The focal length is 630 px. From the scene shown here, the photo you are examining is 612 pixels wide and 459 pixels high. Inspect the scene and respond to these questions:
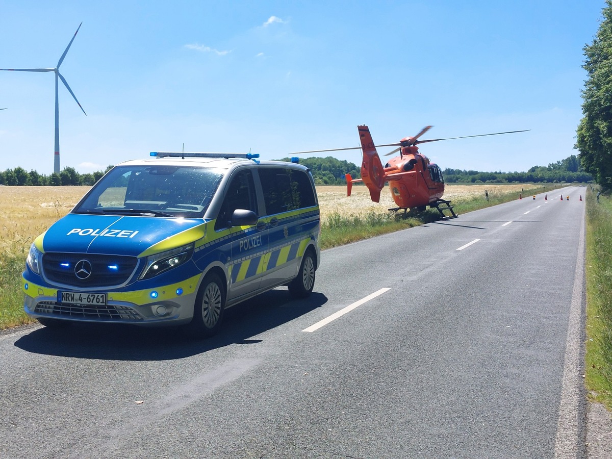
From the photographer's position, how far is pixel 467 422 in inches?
183

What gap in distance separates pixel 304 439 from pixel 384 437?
0.55m

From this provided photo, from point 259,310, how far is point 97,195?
266cm

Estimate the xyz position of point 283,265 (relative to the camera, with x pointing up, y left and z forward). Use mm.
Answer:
(-496, 306, 8758)

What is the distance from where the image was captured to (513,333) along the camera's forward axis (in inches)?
301

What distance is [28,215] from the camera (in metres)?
32.4

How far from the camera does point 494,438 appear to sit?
436cm

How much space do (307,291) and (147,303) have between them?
3854mm

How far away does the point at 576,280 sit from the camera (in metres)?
12.1

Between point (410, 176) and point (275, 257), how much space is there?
891 inches

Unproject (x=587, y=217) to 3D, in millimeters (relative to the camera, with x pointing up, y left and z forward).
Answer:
(647, -14559, 32844)

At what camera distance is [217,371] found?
18.9 ft

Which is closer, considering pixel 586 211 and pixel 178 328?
pixel 178 328

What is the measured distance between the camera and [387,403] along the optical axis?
16.5 feet

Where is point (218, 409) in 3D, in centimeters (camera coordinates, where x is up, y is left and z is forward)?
(-135, 66, 477)

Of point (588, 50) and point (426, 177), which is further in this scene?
point (588, 50)

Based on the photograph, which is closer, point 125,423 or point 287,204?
point 125,423

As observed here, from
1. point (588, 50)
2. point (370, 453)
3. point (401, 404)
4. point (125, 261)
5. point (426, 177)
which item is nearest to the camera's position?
point (370, 453)

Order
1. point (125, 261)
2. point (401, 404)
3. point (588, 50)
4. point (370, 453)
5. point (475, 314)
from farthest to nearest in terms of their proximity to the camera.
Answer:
point (588, 50) → point (475, 314) → point (125, 261) → point (401, 404) → point (370, 453)

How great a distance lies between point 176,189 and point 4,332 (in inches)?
97.7

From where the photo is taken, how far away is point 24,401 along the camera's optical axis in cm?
482

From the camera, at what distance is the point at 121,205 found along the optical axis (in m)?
7.47

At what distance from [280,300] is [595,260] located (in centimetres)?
847
